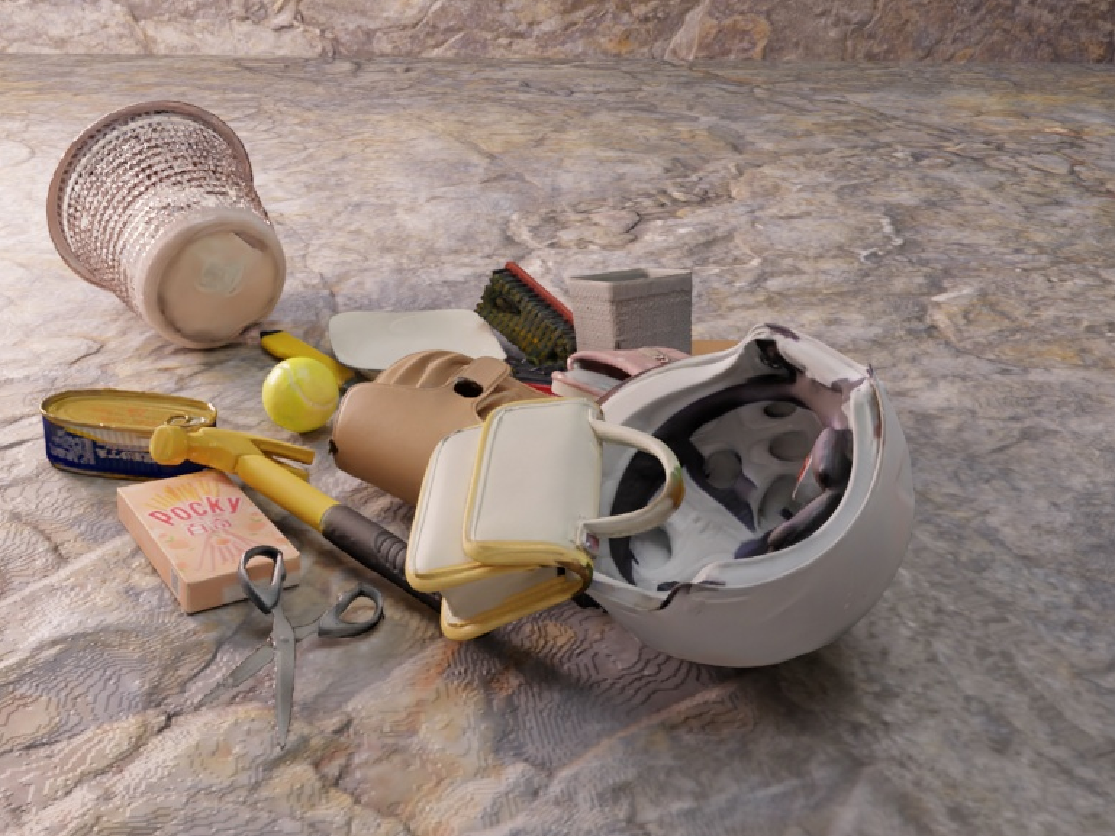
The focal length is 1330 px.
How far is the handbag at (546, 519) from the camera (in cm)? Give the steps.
Endpoints: (411, 586), (664, 444)
True span ≈ 18.3 cm
Span in pixels = sqrt((664 - 411)^2 + (586 - 444)^2) = 290 px
Distance = focal length * true span / span in pixels = 1330 * 18.3 / 290 = 83.9 cm
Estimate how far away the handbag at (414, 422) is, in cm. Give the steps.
Endpoints: (347, 473), (492, 357)
True span ≈ 14.4 cm
Span in pixels = sqrt((492 - 347)^2 + (473 - 357)^2) = 186 px
Distance = focal length * true span / span in pixels = 1330 * 14.4 / 186 = 103.0 cm
